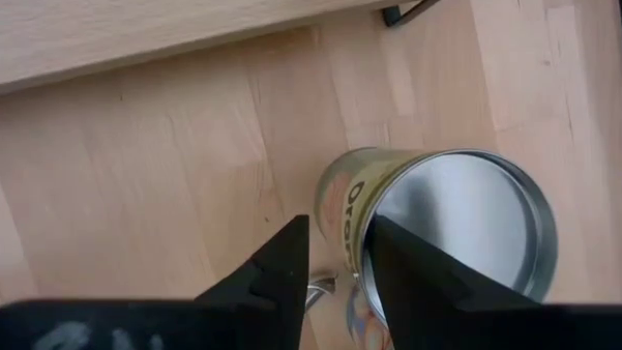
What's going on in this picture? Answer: A black two-fingered gripper is held over a metal can with a colourful label, on a pale wooden surface with a wooden edge along the top of the view.
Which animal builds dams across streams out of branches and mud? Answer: Beavers build dams like that.
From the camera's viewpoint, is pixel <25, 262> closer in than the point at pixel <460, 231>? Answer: no
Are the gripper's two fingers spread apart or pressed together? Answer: The fingers are spread apart.
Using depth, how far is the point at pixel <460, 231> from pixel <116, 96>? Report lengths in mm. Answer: 179
